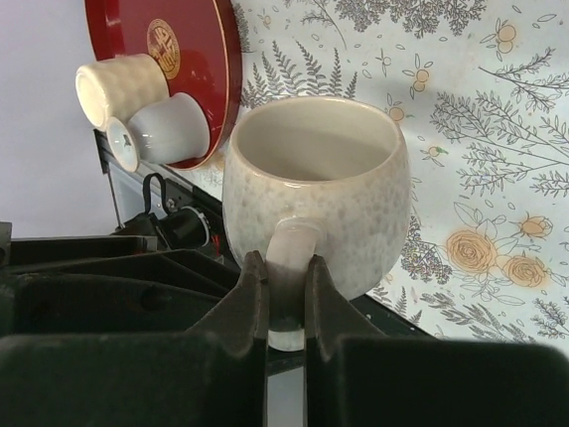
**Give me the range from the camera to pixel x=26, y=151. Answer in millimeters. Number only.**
656

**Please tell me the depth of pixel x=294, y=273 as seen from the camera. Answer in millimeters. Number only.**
130

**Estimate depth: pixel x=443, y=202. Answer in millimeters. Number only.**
315

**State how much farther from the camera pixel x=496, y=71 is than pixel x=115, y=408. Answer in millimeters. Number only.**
223

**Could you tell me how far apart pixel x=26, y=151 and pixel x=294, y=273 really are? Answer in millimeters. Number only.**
693

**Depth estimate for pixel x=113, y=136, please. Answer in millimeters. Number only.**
465

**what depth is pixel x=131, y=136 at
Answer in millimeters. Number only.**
433

